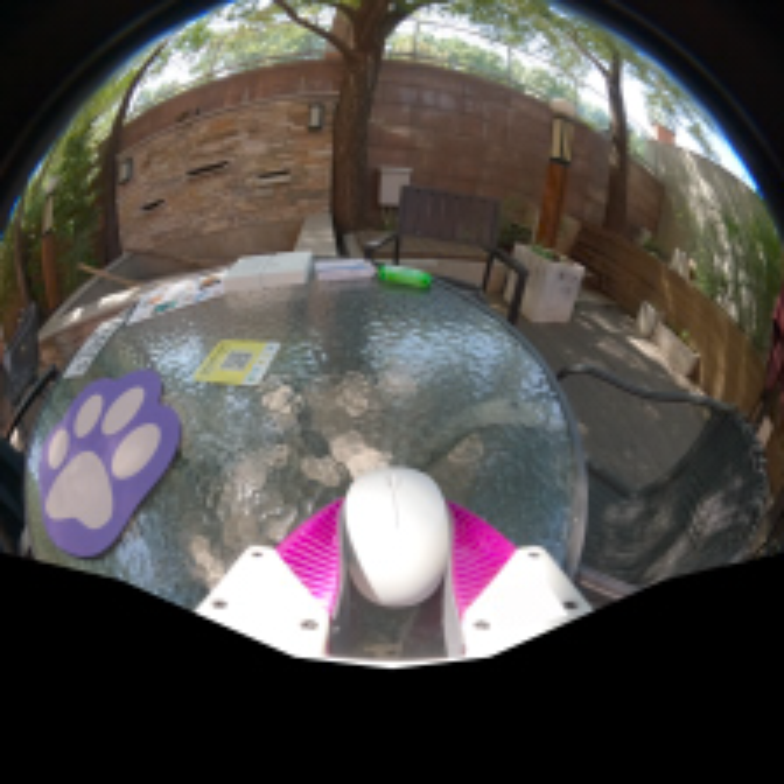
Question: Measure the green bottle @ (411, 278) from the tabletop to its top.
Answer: 0.020 m.

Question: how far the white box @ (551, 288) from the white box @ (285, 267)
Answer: 2.040 m.

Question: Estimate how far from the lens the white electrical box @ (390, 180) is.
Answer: 2.602 m.

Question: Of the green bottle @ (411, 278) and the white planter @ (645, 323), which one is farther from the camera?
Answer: The white planter.

